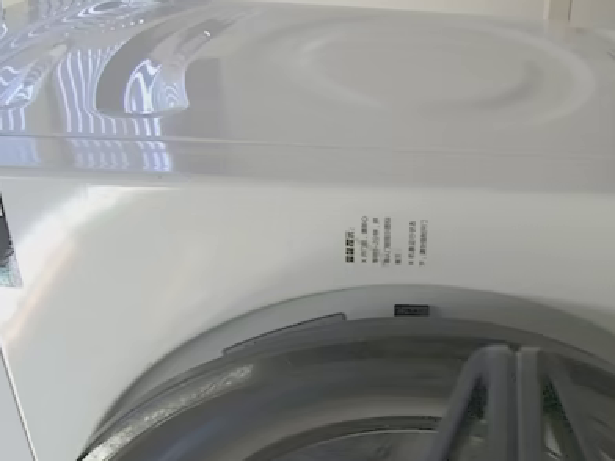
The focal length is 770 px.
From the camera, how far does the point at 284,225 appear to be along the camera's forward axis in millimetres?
415

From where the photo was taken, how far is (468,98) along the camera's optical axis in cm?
48.5

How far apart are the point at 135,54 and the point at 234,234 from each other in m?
0.207

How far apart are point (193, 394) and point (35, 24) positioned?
343 mm

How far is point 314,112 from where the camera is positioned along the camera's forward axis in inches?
18.75

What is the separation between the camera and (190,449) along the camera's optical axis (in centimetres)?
45.4

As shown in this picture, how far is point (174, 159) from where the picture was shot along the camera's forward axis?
43.2cm

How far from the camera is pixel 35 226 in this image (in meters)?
0.435

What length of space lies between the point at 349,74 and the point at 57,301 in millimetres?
224

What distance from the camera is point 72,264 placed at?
0.444m

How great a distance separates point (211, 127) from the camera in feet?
1.514

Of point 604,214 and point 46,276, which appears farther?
point 46,276

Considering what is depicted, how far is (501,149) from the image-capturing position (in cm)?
42.1

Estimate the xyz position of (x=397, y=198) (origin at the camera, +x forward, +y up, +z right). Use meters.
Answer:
(0.398, 0.016, 0.046)

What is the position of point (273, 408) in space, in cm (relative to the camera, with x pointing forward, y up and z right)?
(43.4, -9.7, -1.7)

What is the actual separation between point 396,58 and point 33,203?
25.2 cm

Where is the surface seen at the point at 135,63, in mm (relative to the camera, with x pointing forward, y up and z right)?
(553, 110, -110)

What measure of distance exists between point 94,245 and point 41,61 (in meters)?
0.182

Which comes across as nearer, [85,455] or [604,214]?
[604,214]

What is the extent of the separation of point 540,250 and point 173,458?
23.6 cm
